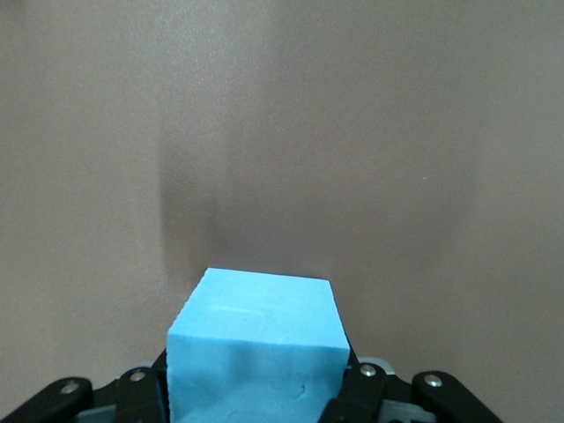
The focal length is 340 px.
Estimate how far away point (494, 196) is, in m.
0.17
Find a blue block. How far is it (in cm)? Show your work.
Position in the image: (257, 344)
Endpoints: (166, 345), (348, 345)
Apparent size = 348 − 166 = 182 px
Physical size ≈ 6.0 cm
Depth = focal length × physical size / apparent size = 340 × 6.0 / 182 = 11.2 cm
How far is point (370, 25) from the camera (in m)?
0.15
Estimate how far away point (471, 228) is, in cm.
16.8
